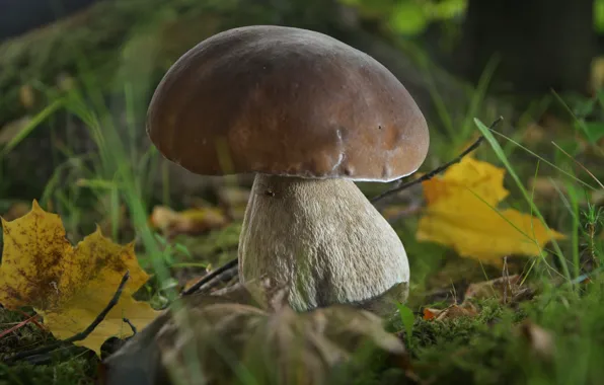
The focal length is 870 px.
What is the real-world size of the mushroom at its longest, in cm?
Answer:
14.6 cm
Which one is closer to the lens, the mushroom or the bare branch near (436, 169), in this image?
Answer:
the mushroom
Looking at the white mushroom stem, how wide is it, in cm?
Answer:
8.5 cm
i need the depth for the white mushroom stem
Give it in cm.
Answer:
42.1 cm
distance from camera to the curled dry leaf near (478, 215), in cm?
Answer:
49.2 cm
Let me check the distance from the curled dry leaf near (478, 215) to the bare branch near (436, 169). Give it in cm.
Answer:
4.6 cm
